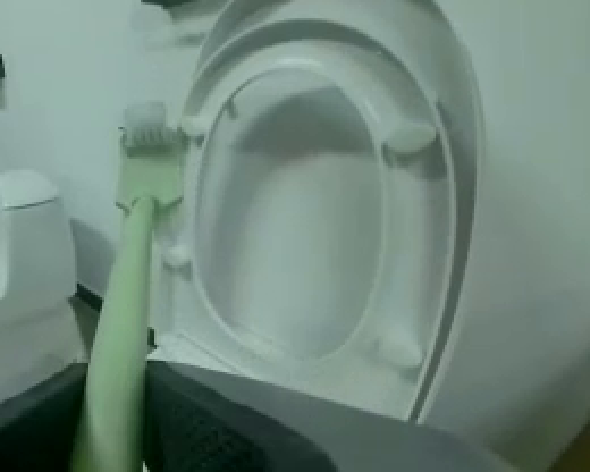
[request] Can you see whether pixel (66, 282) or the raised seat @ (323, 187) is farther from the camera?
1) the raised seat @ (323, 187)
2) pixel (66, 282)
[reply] 2) pixel (66, 282)
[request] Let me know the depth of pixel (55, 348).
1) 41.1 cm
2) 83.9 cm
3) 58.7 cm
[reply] 2) 83.9 cm
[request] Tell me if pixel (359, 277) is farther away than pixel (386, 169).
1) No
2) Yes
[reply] 2) Yes
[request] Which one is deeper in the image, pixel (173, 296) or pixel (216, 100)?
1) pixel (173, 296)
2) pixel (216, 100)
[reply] 1) pixel (173, 296)
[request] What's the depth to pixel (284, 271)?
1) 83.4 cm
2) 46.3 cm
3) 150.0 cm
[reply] 2) 46.3 cm
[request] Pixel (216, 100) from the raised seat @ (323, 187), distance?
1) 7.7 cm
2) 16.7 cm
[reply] 2) 16.7 cm
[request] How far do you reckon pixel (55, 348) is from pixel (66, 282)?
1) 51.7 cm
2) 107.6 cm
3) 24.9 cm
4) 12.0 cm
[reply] 3) 24.9 cm
